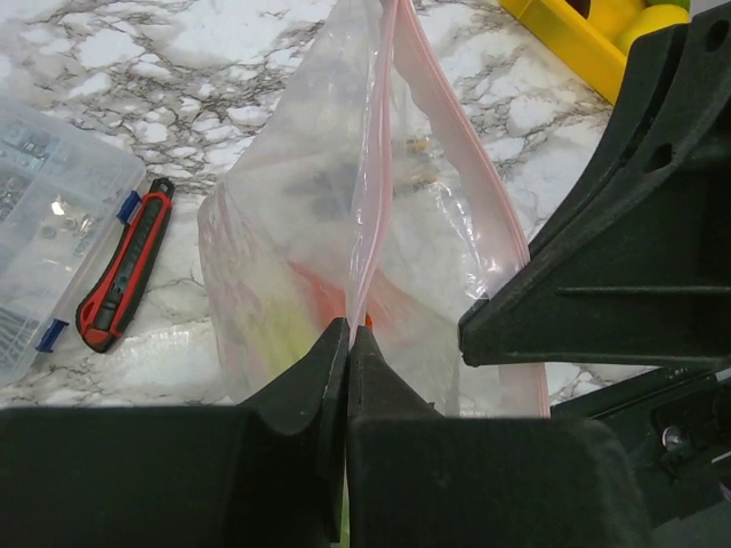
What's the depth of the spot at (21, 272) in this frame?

Looks like 344 mm.

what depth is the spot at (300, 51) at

Around 484 mm.

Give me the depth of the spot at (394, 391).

It's roughly 88 mm from the lens.

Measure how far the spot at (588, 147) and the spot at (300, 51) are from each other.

About 364 mm.

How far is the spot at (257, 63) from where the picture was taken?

469 mm, roughly.

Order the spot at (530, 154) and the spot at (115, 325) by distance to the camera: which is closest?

The spot at (115, 325), it seems.

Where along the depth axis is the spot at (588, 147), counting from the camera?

The camera is 553 mm from the spot at (588, 147).

